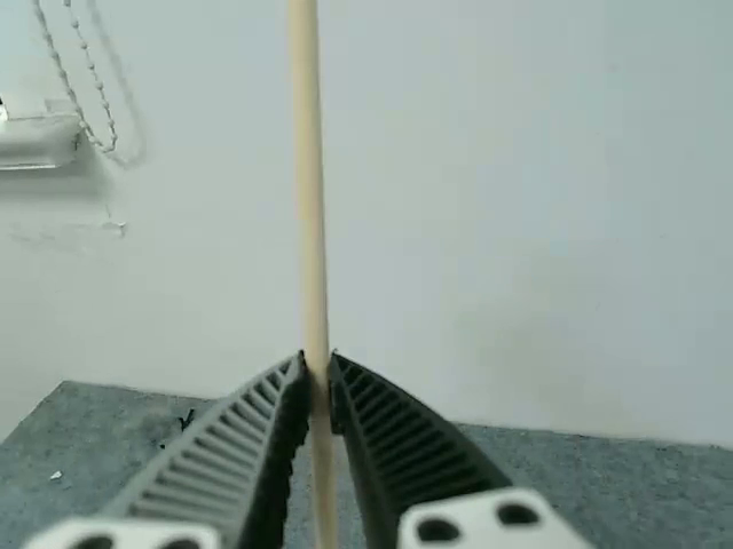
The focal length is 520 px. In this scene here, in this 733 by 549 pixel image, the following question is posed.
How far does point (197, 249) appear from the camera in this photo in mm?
418

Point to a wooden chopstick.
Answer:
[304, 172]

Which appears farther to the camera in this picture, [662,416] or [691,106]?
[662,416]

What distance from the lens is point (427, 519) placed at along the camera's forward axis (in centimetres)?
7.2

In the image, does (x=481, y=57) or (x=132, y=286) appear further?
(x=132, y=286)

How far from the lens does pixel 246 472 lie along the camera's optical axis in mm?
85

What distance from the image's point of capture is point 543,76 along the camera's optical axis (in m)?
0.307

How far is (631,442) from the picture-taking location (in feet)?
1.340

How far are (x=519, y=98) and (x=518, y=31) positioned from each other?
0.123 feet

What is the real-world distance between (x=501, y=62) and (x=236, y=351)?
31.5 cm

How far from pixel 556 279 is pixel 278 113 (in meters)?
0.224

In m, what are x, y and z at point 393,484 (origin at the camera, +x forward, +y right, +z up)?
(0.085, 0.005, -0.034)

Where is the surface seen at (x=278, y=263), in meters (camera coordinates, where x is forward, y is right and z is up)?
(0.408, -0.066, 0.009)

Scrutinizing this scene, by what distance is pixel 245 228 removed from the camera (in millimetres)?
398

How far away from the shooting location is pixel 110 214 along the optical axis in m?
0.419

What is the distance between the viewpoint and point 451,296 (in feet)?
1.284

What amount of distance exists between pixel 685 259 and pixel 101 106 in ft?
1.367
